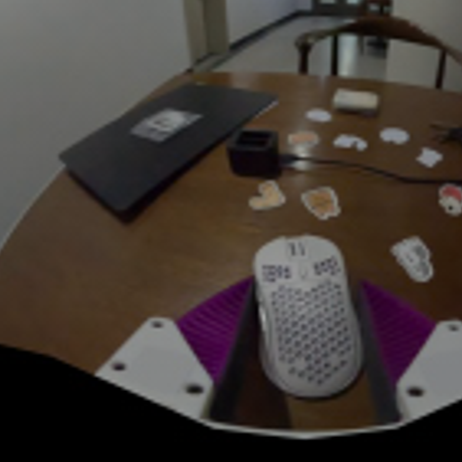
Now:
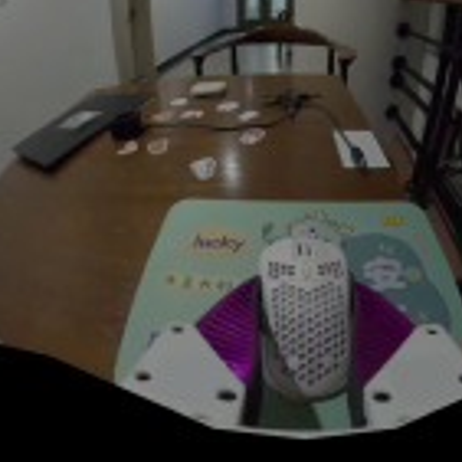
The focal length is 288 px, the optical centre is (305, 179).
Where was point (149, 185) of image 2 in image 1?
hidden
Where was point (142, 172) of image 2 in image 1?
hidden
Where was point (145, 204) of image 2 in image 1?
hidden
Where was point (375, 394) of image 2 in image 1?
on the gripper
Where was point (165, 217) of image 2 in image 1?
hidden
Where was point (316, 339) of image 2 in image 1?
moved
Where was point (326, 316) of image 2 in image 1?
moved
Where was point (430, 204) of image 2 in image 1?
out of view
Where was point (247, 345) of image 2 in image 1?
on the gripper
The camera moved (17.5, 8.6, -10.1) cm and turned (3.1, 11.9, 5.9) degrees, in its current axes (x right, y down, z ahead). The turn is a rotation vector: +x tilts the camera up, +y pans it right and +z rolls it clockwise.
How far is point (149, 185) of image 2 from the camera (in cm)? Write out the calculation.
Same point in image 1: hidden, so can't triangulate
Depth: about 30.4 cm
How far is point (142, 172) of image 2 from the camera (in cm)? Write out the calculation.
Same point in image 1: hidden, so can't triangulate
Depth: about 32.5 cm
